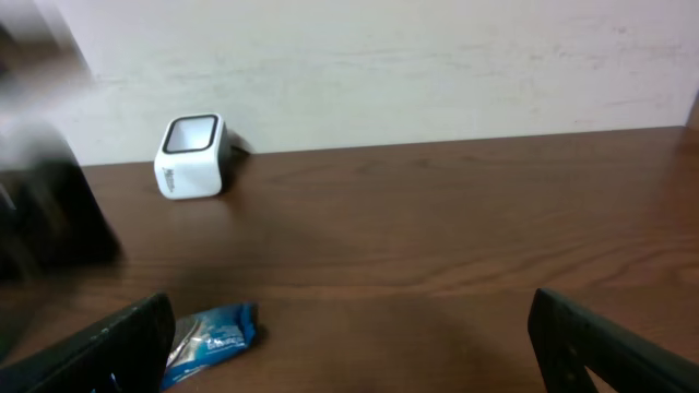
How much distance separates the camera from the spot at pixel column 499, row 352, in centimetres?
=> Roughly 27 centimetres
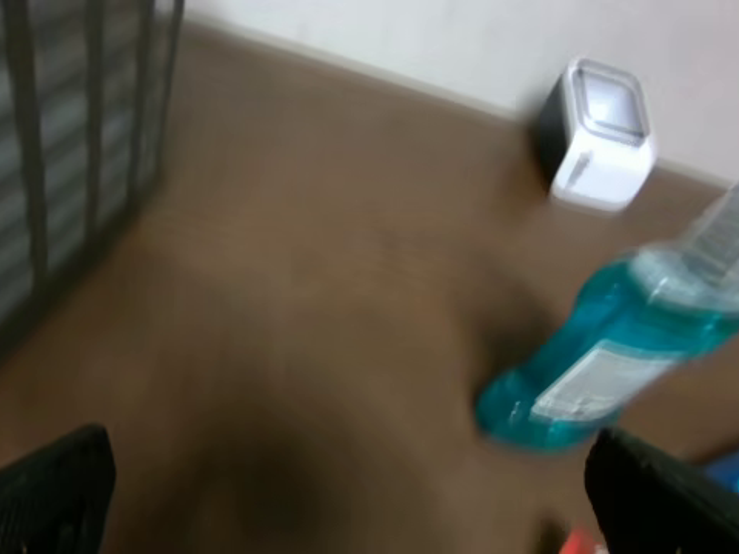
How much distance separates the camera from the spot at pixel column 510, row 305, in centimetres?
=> Roughly 37 centimetres
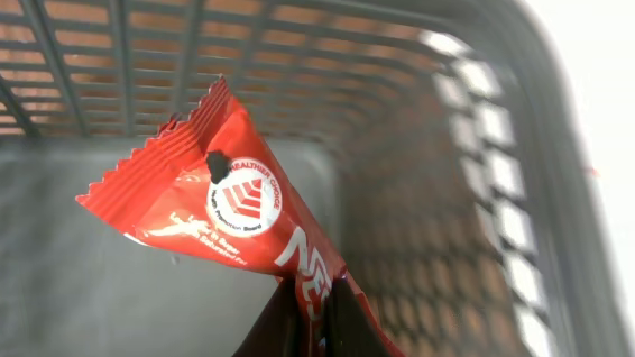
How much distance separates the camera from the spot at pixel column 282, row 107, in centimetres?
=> Roughly 34 centimetres
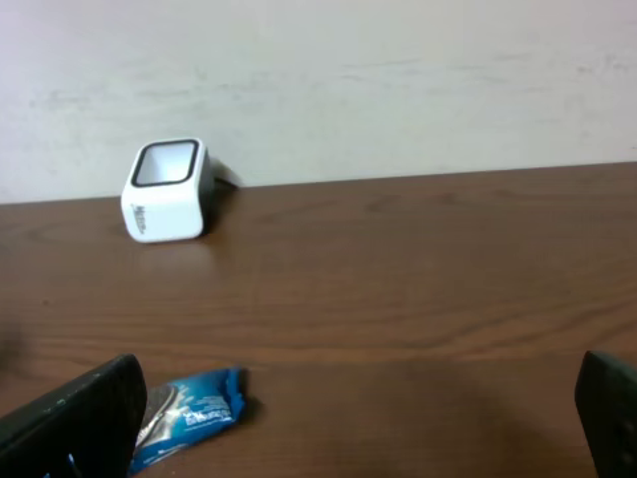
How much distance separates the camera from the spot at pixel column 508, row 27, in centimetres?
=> Roughly 51 centimetres
